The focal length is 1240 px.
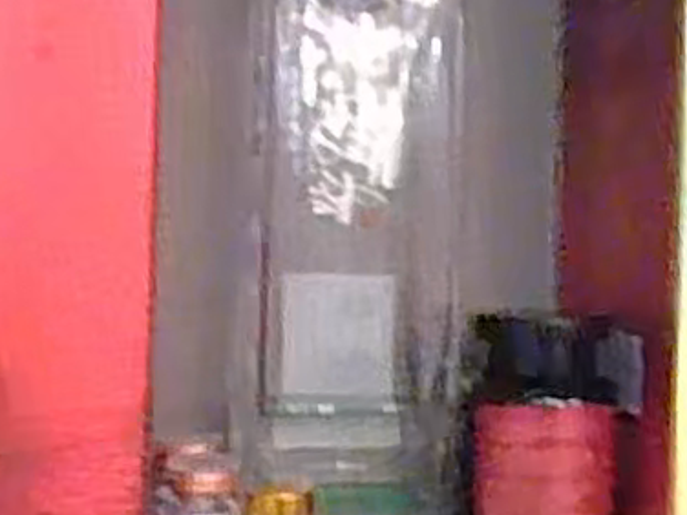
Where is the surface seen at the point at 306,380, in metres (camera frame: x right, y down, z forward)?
(-0.013, 0.045, 0.454)

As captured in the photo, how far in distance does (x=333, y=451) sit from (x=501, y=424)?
80 millimetres

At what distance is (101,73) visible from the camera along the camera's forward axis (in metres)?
0.338

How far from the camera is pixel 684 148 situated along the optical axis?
0.376 m

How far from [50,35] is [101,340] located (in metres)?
0.082

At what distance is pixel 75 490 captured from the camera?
1.123ft

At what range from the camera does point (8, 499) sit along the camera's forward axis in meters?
0.338

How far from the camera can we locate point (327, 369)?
0.455 m

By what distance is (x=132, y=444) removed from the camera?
13.59 inches

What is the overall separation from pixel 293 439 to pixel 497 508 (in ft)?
0.294

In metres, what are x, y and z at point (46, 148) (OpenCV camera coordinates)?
(-0.077, -0.029, 0.336)

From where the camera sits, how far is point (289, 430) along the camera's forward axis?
453mm

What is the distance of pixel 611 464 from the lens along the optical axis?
40.9 centimetres

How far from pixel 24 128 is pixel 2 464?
8.8 cm

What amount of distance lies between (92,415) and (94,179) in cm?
6.3

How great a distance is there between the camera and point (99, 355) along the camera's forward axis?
1.120 ft

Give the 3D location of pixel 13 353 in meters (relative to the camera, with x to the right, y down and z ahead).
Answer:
(-0.085, 0.025, 0.336)
